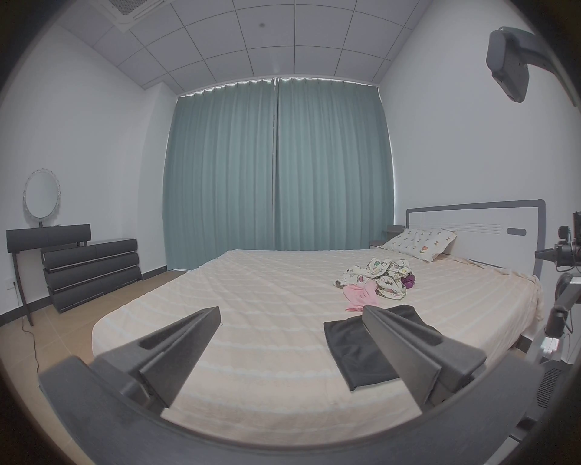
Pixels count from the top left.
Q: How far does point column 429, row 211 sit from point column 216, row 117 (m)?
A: 2.915 meters
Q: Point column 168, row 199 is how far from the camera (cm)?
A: 191.4 centimeters
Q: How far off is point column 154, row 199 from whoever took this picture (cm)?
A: 176.0 centimeters
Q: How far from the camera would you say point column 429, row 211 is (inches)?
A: 48.9 inches
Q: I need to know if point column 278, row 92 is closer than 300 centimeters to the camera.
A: Yes
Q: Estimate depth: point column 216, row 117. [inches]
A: 72.1 inches
